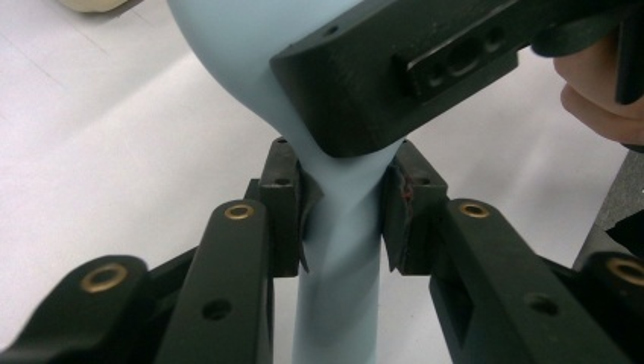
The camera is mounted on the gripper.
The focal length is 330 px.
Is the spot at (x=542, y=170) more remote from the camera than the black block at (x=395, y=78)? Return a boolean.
true

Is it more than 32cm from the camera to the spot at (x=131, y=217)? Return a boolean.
false

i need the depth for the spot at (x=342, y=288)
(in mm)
89mm

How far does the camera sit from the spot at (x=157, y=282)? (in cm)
6cm

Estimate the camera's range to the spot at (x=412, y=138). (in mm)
190mm

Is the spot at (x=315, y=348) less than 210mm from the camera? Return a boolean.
true

